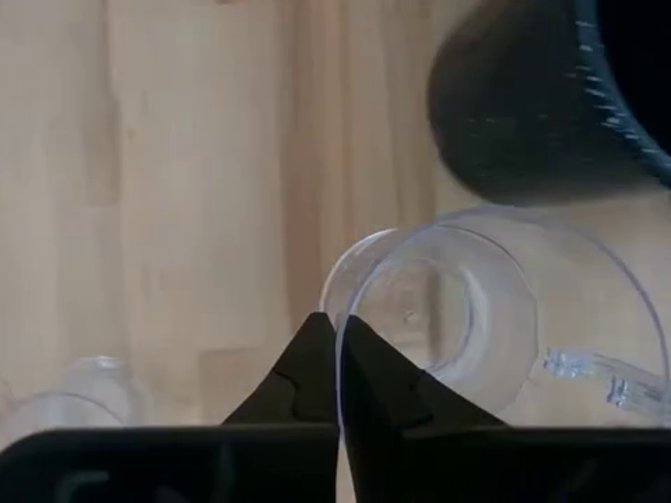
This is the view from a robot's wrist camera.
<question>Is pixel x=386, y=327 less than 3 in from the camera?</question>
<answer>No</answer>
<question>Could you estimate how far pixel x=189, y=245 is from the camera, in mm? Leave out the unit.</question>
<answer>306</answer>
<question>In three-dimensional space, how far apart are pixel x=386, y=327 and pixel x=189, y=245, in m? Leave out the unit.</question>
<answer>0.180</answer>
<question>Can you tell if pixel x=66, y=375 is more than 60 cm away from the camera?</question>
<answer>No</answer>
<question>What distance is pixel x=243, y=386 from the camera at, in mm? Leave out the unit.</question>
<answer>318</answer>
